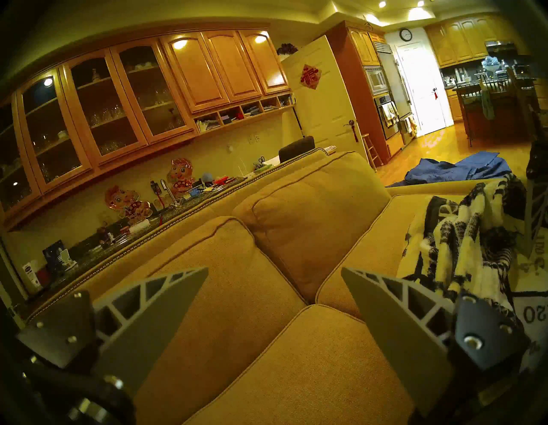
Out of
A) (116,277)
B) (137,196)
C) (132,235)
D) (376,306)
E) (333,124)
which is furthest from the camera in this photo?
(333,124)

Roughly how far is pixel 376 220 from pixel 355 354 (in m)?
0.480

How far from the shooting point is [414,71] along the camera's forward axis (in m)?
3.791

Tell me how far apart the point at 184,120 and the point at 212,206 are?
1372mm

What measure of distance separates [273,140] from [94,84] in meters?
1.923

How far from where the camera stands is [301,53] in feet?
8.002

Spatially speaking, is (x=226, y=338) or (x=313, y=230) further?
(x=313, y=230)

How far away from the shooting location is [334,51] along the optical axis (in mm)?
2998

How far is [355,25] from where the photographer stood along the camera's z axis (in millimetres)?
2865

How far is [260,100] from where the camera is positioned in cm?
215.3

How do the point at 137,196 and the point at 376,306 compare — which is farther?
the point at 137,196

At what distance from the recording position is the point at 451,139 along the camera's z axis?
3.116 meters

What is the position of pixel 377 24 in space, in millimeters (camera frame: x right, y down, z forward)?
(1922, -3477, 3107)

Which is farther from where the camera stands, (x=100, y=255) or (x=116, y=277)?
(x=100, y=255)

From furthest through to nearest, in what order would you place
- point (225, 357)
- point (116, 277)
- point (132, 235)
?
point (132, 235)
point (116, 277)
point (225, 357)

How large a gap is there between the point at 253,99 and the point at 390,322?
2.393 m

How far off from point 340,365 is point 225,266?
29.4 centimetres

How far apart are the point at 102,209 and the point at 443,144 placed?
467.6 centimetres

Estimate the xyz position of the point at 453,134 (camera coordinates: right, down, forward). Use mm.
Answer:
(3364, -1469, 3330)

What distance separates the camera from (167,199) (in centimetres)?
184.8

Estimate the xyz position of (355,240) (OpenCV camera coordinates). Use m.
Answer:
(0.250, 0.085, 0.626)

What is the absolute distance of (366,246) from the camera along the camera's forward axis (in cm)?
57.8

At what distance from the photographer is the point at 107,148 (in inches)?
54.96
